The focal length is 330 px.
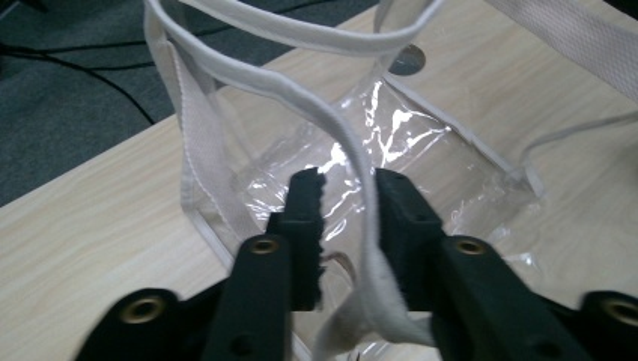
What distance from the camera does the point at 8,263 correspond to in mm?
289

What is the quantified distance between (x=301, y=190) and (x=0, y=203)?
53.29 inches

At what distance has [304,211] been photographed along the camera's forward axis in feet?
0.270

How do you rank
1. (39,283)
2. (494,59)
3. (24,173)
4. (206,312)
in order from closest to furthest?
(206,312)
(39,283)
(494,59)
(24,173)

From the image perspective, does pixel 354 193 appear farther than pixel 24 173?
No

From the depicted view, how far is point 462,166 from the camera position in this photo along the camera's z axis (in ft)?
1.018

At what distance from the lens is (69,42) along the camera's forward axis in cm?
128.7

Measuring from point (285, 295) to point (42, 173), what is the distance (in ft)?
4.394

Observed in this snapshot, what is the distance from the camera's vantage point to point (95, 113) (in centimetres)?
114.3

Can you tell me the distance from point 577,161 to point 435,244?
0.320 metres

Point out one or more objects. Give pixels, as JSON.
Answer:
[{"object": "white rim strip", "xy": [370, 221]}]

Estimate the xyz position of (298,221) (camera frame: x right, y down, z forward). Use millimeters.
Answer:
(-5, 10, 78)

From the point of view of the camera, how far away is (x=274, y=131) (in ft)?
1.108

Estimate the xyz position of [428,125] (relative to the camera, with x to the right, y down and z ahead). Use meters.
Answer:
(0.110, -0.056, 0.330)

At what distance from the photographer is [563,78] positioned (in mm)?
347

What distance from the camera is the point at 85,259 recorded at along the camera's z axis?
0.945 ft

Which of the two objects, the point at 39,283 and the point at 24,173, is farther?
the point at 24,173

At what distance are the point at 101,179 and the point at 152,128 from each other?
0.071 metres
